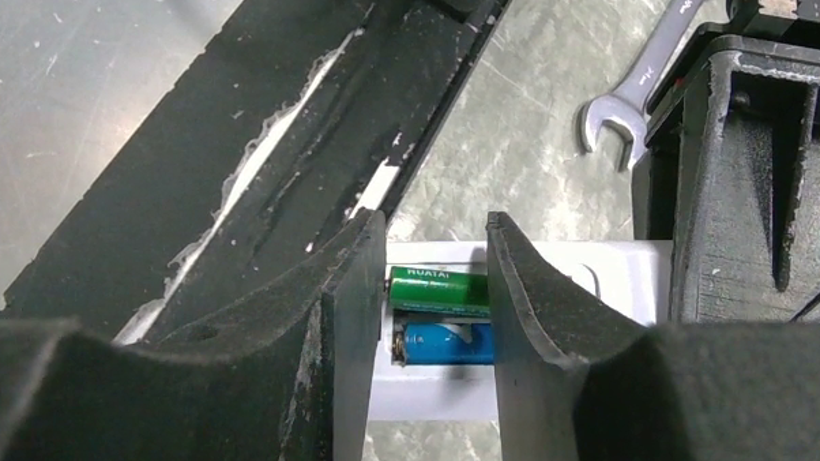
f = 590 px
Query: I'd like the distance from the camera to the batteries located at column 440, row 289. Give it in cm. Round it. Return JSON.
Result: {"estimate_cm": 14}
